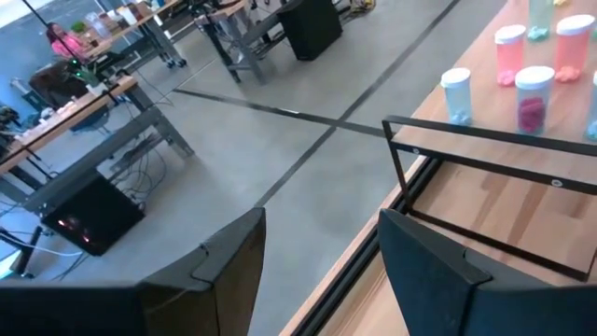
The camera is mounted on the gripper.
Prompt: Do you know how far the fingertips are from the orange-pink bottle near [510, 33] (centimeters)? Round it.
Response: Roughly 33 cm.

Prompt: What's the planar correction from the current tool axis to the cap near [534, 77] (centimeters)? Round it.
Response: In gripper coordinates, pointing the fingers straight at the cap near [534, 77] calls for a shift of 19 cm to the right and 4 cm up.

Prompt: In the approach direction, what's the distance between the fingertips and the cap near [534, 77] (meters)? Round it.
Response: 0.17 m ahead.

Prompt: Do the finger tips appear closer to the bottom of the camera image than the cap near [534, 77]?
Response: Yes.

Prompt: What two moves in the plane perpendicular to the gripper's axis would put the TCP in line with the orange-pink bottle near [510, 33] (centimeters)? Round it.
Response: You'd move 21 cm to the right and 8 cm up.

